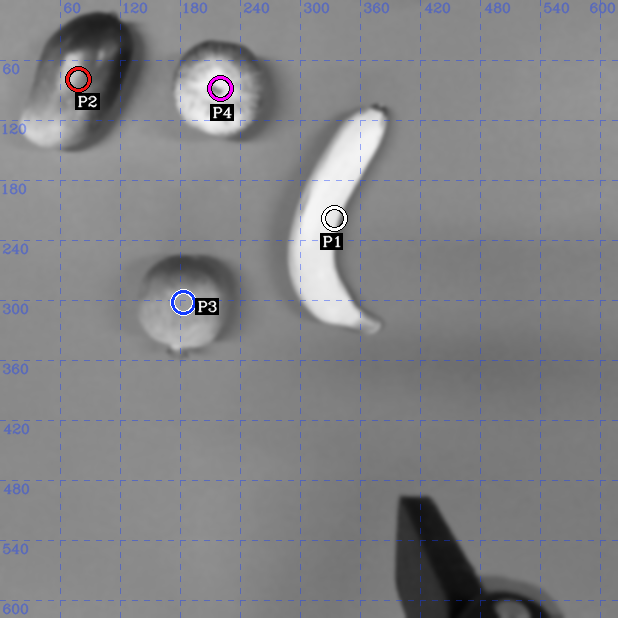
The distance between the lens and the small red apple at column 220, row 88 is 51.7 cm.
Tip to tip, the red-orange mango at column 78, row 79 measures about 11.3 cm.
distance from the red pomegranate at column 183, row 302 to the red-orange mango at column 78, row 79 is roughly 19.4 cm
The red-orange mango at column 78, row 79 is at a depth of 53.4 cm.
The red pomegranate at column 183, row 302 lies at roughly 54.4 cm from the camera.
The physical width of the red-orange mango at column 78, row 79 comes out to 6.5 cm.
